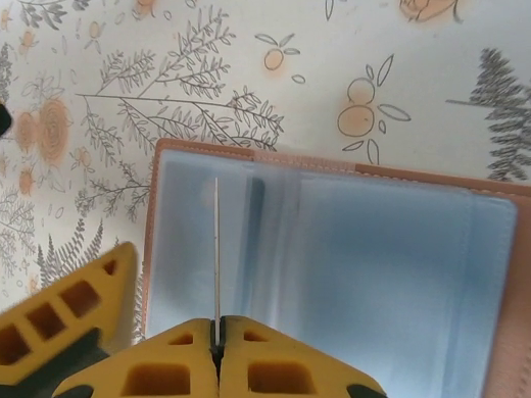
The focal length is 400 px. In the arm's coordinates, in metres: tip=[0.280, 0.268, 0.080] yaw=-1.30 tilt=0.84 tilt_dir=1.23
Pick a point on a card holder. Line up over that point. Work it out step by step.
Card holder: at (377, 270)
Where the gripper would land: (339, 288)
Gap right in the image ≈ 0.014 m
Gap up in the image ≈ 0.008 m
Image right, in the arm's axes = (cos(yaw), sin(yaw)) = (cos(-1.30), sin(-1.30)) = (0.267, -0.964)
Image up, in the arm's axes = (-sin(yaw), cos(yaw)) = (0.964, 0.267)
Move = gap right * image right + gap up * image up = 0.014 * (0.267, -0.964) + 0.008 * (0.964, 0.267) = (0.011, -0.011) m
Target = tip + move = (0.280, 0.268) + (0.011, -0.011) = (0.291, 0.257) m
Length of the move = sqrt(0.011^2 + (-0.011)^2) = 0.016 m
Lined up before the move (within 0.02 m)? 0.016 < 0.02, so yes
